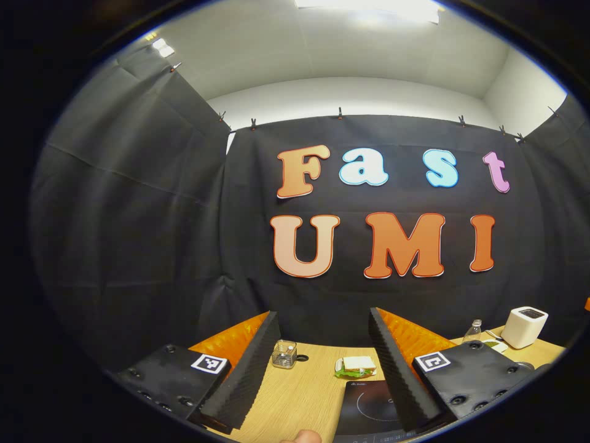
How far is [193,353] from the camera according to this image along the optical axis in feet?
0.224

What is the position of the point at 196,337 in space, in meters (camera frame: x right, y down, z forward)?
(-0.424, 0.530, 0.602)

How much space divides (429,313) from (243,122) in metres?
1.943

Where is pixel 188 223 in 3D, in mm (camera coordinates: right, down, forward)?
(-452, 9, 750)

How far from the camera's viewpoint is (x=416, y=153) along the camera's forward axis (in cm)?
79.9

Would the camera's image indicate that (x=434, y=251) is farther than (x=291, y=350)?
Yes

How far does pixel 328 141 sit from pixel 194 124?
723 millimetres

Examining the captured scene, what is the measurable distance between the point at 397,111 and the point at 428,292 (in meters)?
1.378

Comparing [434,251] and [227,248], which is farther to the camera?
[227,248]

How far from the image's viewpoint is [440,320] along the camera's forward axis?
59.3 cm

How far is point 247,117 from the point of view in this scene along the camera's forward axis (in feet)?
4.937

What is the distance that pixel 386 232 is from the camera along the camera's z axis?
75.3 centimetres

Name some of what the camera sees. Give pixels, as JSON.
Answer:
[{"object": "cooktop", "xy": [370, 403]}]

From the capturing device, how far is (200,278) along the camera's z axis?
74.8 cm

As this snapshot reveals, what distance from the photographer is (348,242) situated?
0.801m

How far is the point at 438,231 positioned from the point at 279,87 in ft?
6.807

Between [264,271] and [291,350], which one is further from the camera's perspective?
[264,271]

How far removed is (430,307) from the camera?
0.626 m
